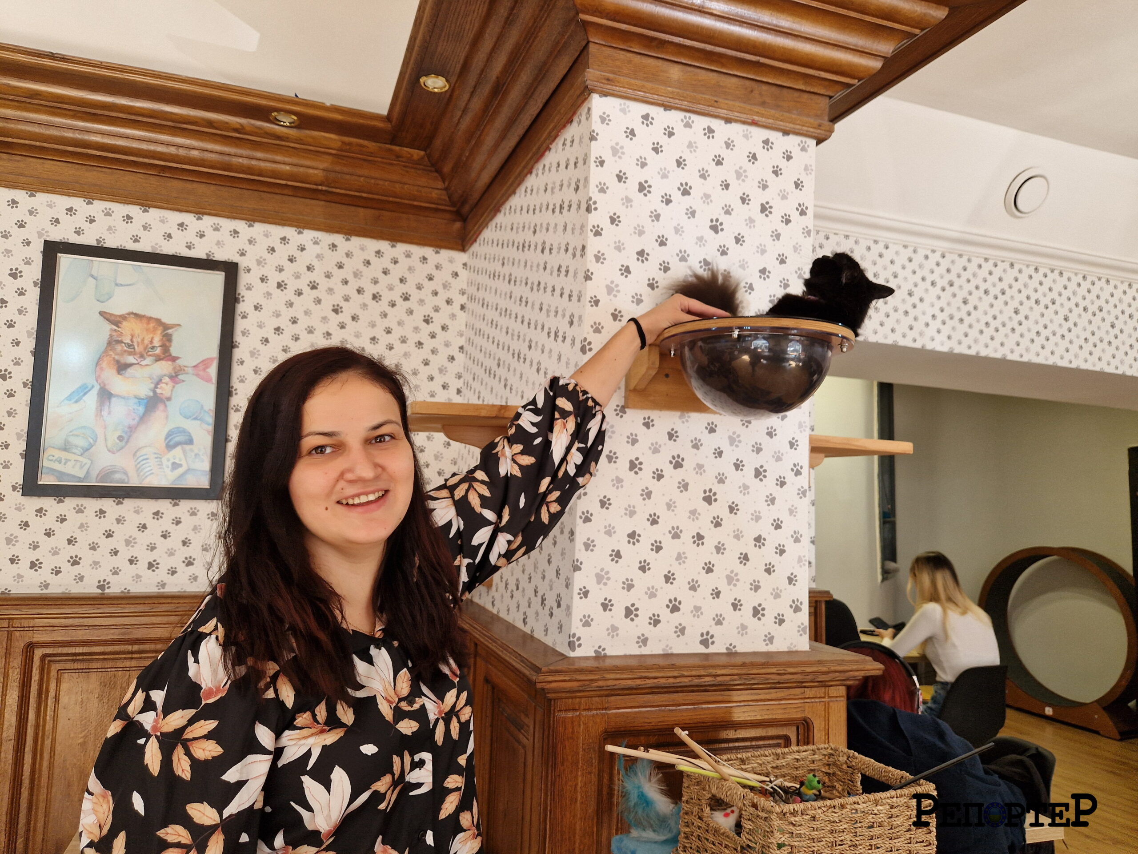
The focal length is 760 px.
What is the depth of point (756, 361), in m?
1.206
